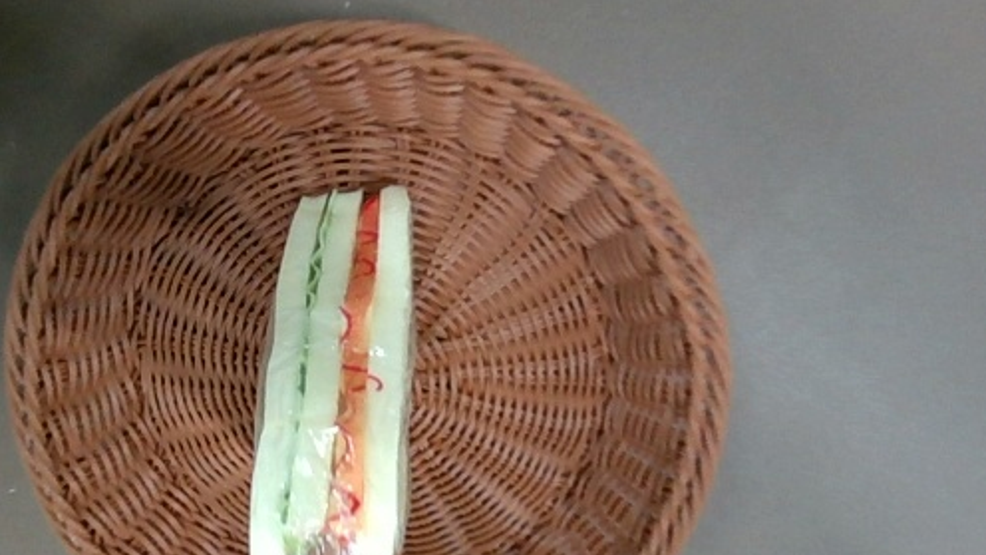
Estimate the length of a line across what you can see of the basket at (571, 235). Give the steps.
Physical span ~ 29.0 cm
Edge pixels: (56, 530), (672, 197)
Span in pixels = sqrt((672 - 56)**2 + (530 - 197)**2) = 700 px
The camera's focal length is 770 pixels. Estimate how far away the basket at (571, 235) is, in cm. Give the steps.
Distance from the camera = focal length * physical span / span in pixels = 770 * 29.0 / 700 = 31.9 cm
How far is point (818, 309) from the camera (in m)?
0.35
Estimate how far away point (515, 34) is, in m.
0.32
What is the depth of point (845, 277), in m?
0.34
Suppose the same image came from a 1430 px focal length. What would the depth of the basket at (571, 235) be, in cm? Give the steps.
Distance from the camera = focal length * physical span / span in pixels = 1430 * 29.0 / 700 = 59.2 cm
